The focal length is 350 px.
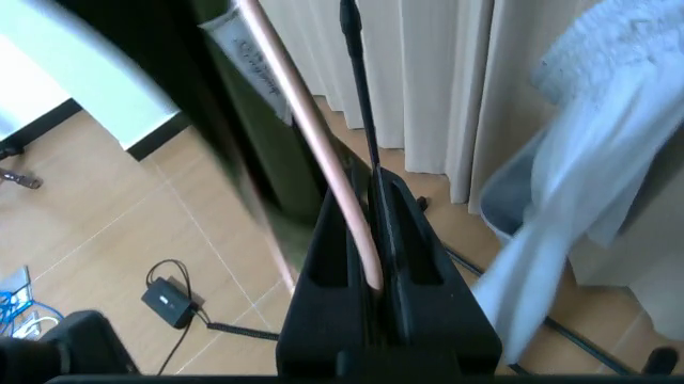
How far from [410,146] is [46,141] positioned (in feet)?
6.891

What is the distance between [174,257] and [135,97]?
761 mm

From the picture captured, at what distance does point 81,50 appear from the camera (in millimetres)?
1343

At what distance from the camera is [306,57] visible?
1248 mm

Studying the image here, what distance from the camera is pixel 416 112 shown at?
0.972m

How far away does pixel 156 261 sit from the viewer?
1373 mm

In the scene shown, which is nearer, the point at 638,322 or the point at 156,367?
the point at 638,322

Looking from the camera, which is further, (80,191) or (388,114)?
(80,191)

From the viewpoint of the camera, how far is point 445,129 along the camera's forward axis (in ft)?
3.296

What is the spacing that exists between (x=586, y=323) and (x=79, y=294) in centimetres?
173.5

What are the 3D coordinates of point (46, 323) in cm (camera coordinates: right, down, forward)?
(-111.6, 51.2, 133.7)

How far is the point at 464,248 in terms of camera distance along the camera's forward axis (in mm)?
1074

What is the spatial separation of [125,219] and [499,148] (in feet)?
4.955

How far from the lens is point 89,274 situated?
142.7 cm

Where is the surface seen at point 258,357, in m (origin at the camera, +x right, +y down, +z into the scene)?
(-0.244, 0.521, 1.087)

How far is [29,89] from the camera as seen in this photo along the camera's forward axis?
1901mm

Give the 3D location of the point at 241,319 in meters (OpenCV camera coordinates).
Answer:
(-0.319, 0.429, 1.166)

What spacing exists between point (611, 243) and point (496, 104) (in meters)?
0.385

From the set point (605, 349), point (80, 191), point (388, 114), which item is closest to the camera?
point (605, 349)

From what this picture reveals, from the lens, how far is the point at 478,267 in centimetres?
103.5

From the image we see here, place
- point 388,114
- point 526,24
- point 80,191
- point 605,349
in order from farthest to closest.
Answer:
point 80,191 → point 388,114 → point 605,349 → point 526,24

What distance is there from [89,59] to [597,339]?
1916 mm
